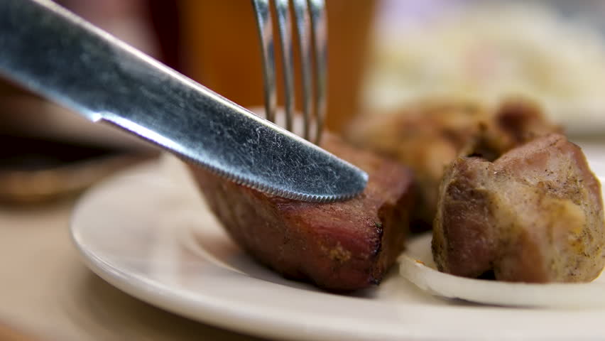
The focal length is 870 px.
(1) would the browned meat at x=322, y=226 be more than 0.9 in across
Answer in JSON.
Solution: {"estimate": true}
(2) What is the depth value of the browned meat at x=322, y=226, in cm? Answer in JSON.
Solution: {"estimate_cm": 24.7}
